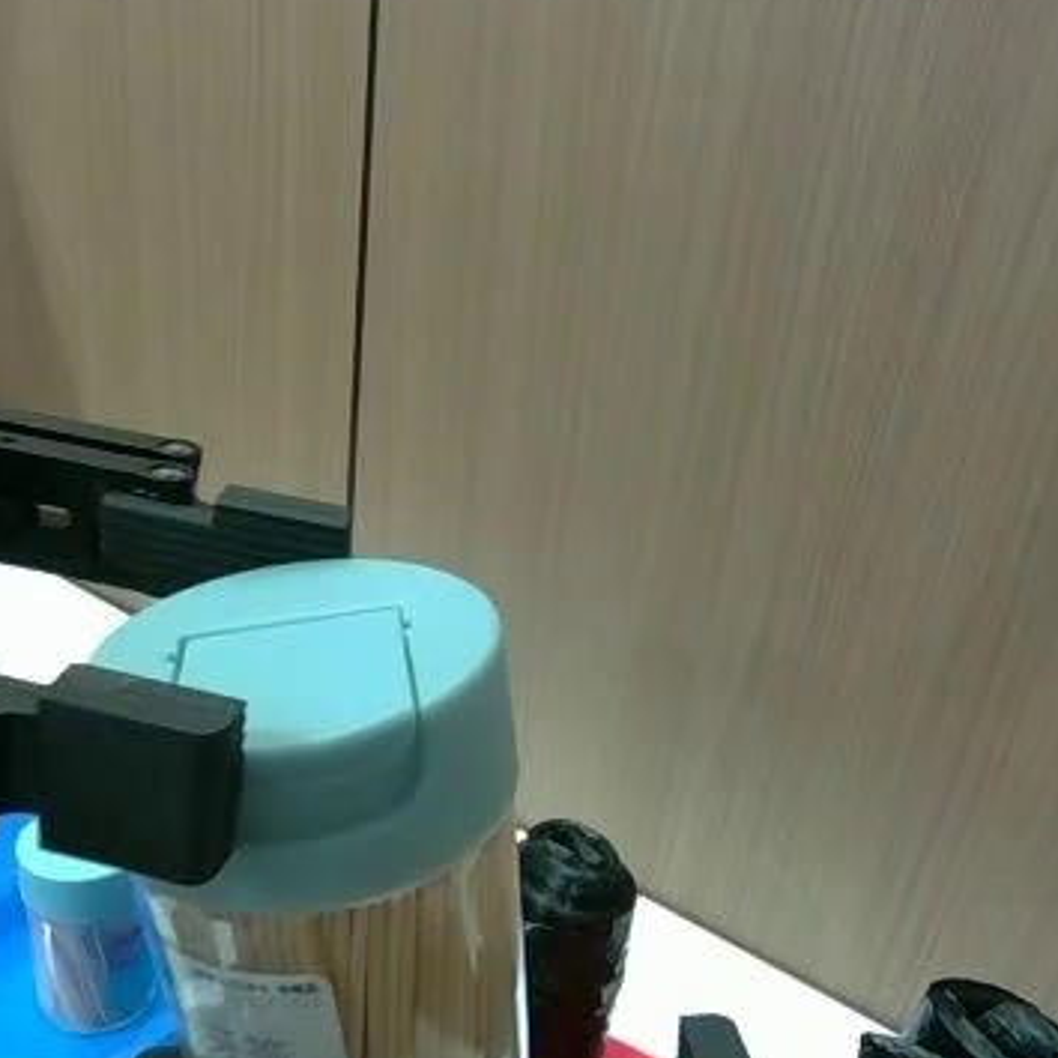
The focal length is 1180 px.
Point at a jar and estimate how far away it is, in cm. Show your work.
Location: (345, 963)
Endpoints: (165, 949), (515, 870)
Size in pixels = √((515 - 165)² + (949 - 870)²) = 359 px
Real size ≈ 4.2 cm
Depth = focal length · real size / size in pixels = 1180 · 4.2 / 359 = 13.8 cm
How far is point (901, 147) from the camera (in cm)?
39.8
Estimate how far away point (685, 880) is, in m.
0.569
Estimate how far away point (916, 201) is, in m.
0.401
